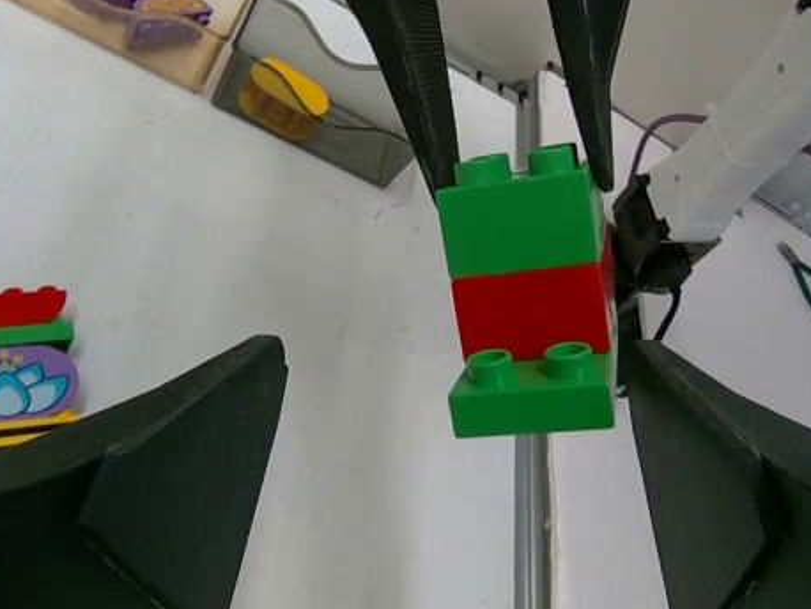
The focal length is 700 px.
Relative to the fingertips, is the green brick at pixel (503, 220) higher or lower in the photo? higher
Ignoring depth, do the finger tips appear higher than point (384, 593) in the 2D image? yes
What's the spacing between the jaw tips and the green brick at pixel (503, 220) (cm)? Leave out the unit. 3.1
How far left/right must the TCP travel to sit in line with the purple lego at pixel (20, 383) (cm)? 22.2 to the left
